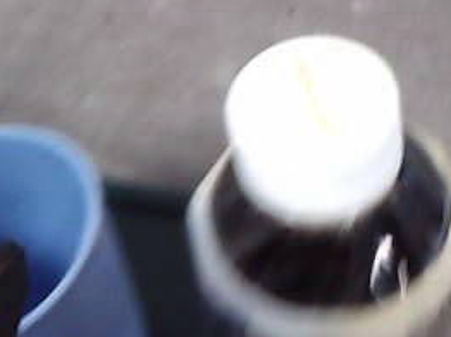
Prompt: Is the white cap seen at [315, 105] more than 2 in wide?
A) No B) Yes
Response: A

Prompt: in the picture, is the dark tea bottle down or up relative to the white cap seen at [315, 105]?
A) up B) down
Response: B

